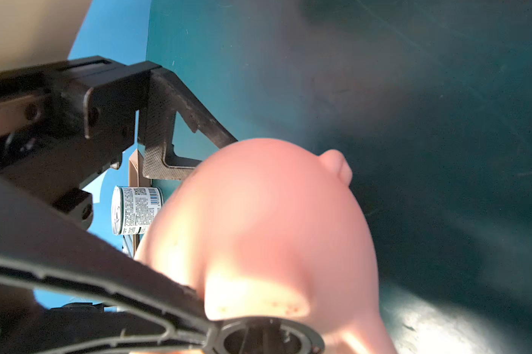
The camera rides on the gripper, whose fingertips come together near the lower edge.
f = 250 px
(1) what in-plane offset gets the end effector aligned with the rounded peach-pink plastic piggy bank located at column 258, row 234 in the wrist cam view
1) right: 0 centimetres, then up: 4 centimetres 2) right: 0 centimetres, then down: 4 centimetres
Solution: 1
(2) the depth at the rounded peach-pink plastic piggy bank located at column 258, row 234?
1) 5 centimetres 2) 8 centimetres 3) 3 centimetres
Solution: 2
